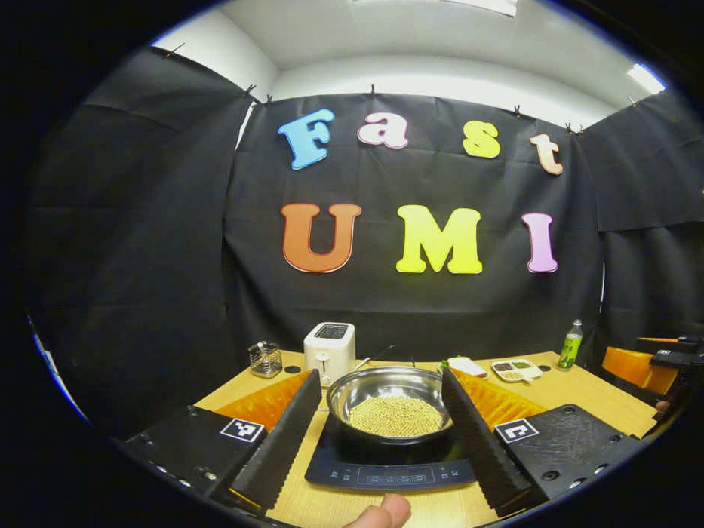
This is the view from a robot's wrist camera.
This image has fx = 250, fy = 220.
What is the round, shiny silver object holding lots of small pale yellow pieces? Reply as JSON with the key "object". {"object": "metal bowl"}
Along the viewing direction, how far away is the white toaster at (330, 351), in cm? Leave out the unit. 58.3
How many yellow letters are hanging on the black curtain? There are two yellow letters on the curtain.
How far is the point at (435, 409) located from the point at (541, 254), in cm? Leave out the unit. 88.2
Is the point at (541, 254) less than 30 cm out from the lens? no
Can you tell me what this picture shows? A wide-angle view past two gripper jaws shows a tabletop with kitchen items, including a metal bowl on a black cooktop, in front of black curtains decorated with colorful letters.
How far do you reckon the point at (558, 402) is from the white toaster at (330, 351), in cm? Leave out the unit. 64.6
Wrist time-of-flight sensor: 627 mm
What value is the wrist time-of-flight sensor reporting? The wrist time-of-flight sensor reports 627 mm.
